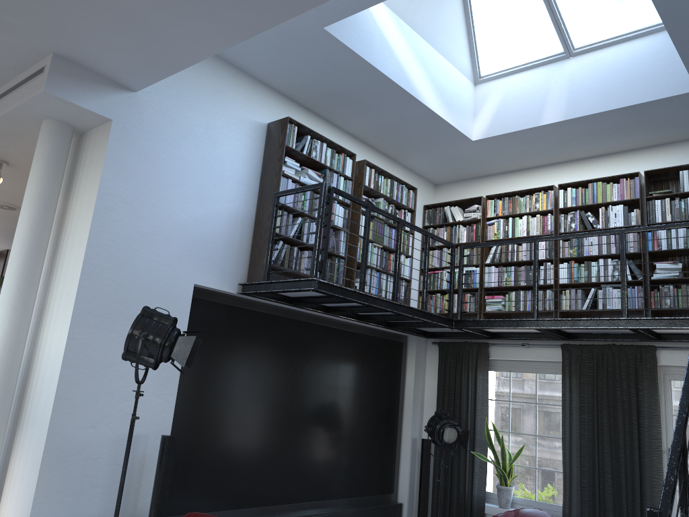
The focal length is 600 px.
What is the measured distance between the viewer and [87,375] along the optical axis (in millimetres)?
4277

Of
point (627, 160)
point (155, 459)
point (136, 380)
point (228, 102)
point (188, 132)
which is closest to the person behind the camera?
point (136, 380)

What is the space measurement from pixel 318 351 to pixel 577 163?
3699 mm

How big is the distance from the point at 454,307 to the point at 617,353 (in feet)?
6.18

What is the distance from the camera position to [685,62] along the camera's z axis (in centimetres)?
491

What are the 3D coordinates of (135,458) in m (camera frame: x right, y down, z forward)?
(-1.57, 1.69, 4.49)

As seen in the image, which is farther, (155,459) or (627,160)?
(627,160)

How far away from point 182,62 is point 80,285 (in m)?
1.77

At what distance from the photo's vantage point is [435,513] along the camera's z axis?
6.87m

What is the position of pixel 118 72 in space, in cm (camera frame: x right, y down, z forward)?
(-172, -123, 452)

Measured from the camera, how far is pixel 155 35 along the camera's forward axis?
13.1 feet

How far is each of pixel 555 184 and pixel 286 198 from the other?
11.2ft

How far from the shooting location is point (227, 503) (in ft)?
17.1

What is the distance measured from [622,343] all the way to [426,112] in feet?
10.3

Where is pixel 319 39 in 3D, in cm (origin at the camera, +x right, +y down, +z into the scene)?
(-21, -166, 508)

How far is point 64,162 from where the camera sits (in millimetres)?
4744

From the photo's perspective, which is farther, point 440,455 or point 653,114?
point 440,455

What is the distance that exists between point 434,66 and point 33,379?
15.3 feet

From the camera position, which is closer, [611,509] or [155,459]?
[155,459]

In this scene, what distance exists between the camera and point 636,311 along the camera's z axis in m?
5.93

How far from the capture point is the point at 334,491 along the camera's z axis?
625 cm

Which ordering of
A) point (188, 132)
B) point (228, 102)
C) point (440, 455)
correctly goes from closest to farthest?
point (188, 132)
point (228, 102)
point (440, 455)

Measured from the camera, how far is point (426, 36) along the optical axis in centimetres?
614
